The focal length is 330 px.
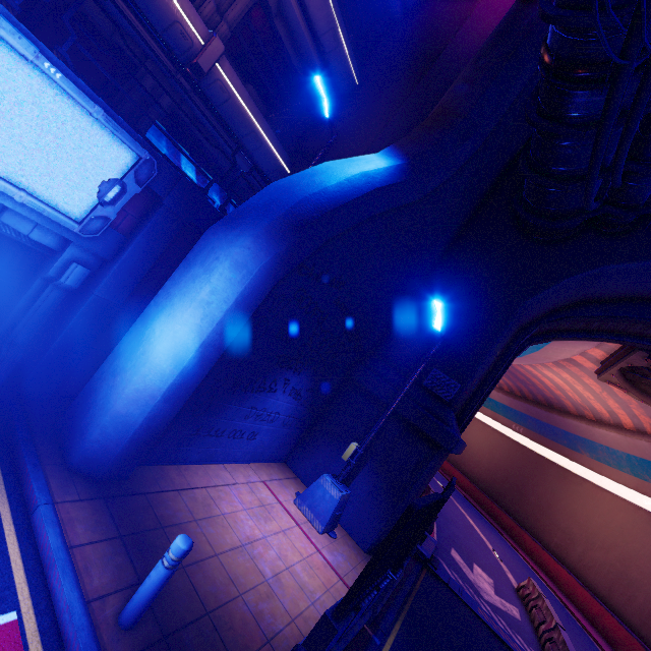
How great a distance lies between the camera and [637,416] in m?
20.2

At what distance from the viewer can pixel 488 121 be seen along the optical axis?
810 cm

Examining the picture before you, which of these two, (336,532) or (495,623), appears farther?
(495,623)

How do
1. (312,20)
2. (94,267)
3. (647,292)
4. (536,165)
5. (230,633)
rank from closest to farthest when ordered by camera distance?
(230,633), (94,267), (536,165), (647,292), (312,20)

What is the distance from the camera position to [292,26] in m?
11.4

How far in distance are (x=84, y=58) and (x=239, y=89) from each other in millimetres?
4068

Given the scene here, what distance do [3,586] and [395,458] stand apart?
786cm

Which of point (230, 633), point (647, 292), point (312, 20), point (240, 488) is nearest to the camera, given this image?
point (230, 633)

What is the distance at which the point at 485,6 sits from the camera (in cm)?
1238

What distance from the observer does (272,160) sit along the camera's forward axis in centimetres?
1244

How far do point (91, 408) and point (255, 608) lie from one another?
399 centimetres

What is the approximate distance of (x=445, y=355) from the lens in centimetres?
995

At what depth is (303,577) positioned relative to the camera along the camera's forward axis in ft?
20.4

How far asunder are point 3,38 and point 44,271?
3131 mm

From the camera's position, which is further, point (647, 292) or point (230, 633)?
point (647, 292)

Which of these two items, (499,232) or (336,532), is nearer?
(336,532)

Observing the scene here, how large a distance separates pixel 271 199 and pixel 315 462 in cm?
771

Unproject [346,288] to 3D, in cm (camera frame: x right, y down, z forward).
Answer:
(51, -90, 789)

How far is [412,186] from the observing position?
7145 mm

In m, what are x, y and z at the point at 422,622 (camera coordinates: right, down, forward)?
(2.36, 7.19, 7.90)

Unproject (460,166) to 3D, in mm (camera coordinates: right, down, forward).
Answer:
(3400, -4016, 8211)

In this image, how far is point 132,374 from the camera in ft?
16.6

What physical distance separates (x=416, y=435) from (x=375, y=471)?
1.53 meters
